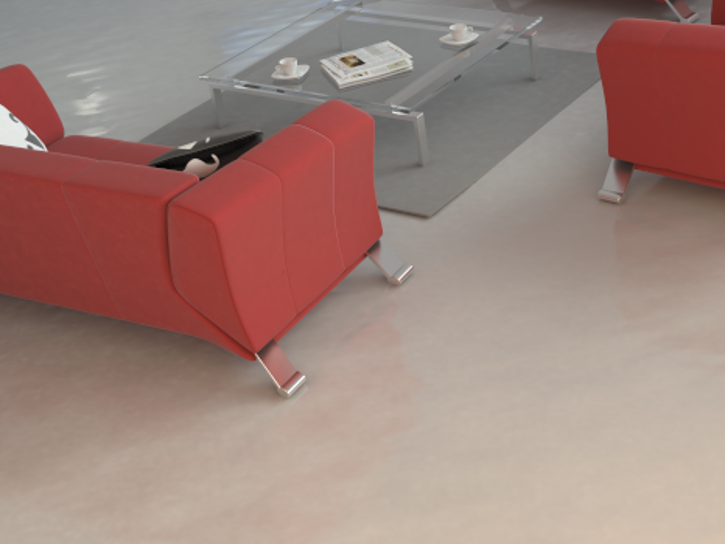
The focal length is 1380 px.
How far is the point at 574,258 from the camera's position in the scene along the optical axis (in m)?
4.94

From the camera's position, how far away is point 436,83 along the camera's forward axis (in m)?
5.78

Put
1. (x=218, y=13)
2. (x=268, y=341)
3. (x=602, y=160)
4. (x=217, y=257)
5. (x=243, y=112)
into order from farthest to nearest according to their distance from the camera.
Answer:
(x=218, y=13) → (x=243, y=112) → (x=602, y=160) → (x=268, y=341) → (x=217, y=257)

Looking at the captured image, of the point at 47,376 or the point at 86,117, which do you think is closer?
the point at 47,376

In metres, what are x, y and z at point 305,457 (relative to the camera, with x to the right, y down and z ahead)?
(-0.17, 0.55, 4.18)

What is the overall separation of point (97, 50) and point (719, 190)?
12.5 ft

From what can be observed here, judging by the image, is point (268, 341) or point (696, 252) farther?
point (696, 252)

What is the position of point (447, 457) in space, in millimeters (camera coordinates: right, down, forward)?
(250, 542, 4082)

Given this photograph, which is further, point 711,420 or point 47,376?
point 47,376

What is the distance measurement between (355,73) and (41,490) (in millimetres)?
2422

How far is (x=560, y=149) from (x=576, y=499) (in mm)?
2214

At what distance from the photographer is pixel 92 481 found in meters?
4.25

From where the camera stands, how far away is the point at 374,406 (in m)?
4.35

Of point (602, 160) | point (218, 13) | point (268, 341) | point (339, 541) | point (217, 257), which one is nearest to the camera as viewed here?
point (339, 541)

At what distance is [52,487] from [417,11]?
322 cm

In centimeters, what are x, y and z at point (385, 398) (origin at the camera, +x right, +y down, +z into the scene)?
(7, 40, 438)

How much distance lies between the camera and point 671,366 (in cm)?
430

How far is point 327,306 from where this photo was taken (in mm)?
4911

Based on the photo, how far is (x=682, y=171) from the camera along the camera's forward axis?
5.09 meters

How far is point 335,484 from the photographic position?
13.3 ft

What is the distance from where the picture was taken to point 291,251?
14.9 feet

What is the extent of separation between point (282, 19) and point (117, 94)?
3.72 feet

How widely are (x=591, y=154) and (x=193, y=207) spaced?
2121mm
